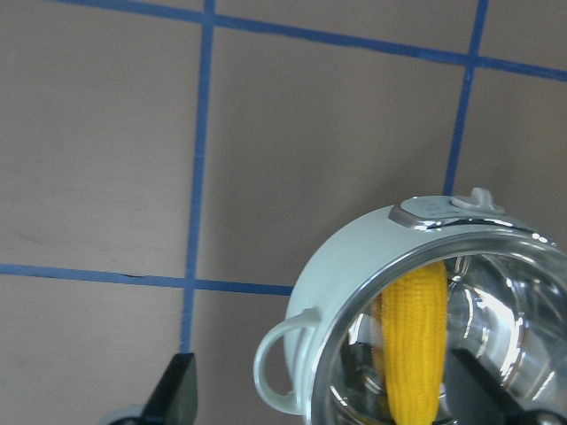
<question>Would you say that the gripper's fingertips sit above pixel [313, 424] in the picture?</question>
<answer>Yes.</answer>
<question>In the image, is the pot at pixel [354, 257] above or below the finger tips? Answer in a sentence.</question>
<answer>The pot at pixel [354, 257] appears above the finger tips in the image.</answer>
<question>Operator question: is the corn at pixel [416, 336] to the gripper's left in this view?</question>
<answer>No</answer>
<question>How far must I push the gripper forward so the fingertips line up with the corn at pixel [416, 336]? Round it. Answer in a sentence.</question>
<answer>Measured along the approach axis, the fingertips are short of the corn at pixel [416, 336] by 15 centimetres.</answer>
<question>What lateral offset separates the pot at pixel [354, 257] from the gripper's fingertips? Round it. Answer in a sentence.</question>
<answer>The lateral offset of the pot at pixel [354, 257] from the gripper fingertips is 3 centimetres right.</answer>
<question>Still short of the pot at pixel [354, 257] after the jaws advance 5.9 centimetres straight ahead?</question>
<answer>Yes</answer>
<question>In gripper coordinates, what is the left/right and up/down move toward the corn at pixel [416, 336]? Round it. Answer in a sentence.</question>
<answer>The sideways and vertical offset from the gripper's axis to the corn at pixel [416, 336] is 9 centimetres right and 5 centimetres down.</answer>
